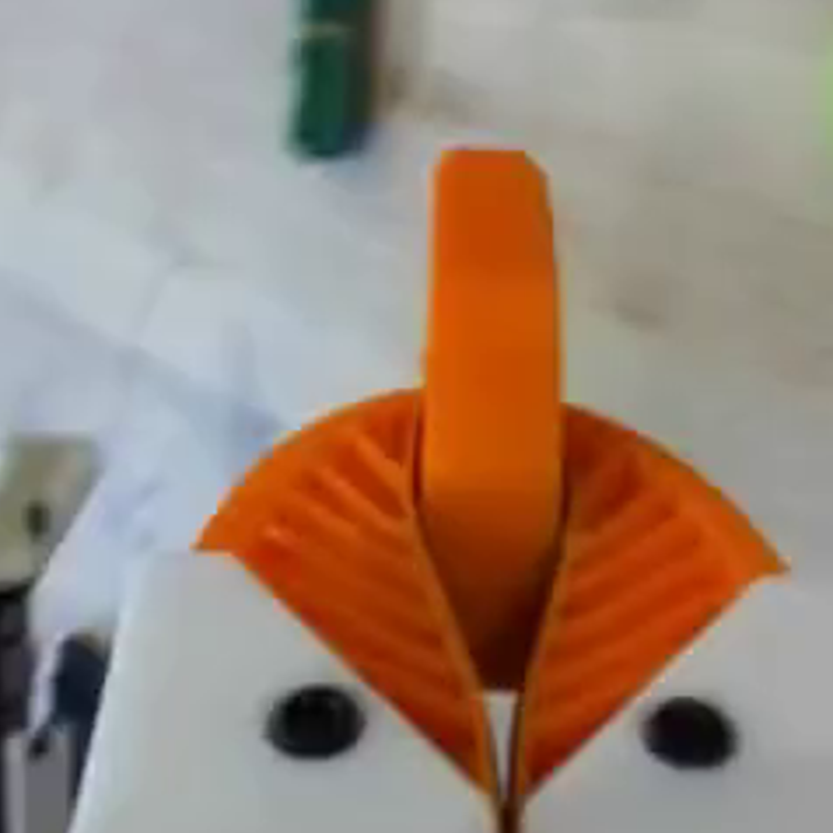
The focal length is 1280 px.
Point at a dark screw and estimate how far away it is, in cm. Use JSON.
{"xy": [691, 729], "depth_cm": 11.5}
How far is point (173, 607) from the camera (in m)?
0.131
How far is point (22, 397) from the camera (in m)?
0.656
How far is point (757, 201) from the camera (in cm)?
37.7
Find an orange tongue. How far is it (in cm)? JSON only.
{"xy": [488, 470], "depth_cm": 14.7}
